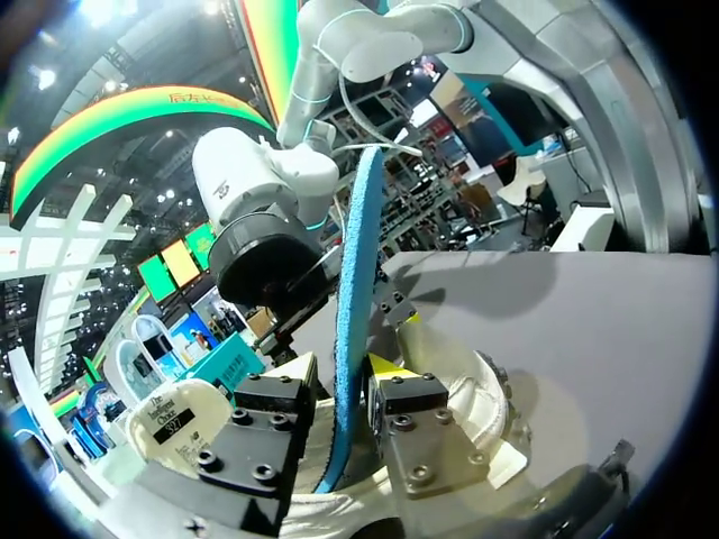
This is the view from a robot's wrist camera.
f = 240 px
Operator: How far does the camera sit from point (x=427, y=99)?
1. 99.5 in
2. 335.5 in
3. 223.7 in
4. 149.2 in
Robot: 4
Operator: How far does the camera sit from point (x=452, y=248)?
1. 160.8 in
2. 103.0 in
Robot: 2
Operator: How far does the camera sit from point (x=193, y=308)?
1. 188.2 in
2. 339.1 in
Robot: 1
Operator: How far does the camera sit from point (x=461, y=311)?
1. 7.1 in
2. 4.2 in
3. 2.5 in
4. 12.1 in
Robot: 4
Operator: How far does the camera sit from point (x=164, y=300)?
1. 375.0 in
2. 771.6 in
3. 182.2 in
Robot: 3
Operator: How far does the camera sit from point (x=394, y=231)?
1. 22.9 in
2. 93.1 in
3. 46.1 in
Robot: 2
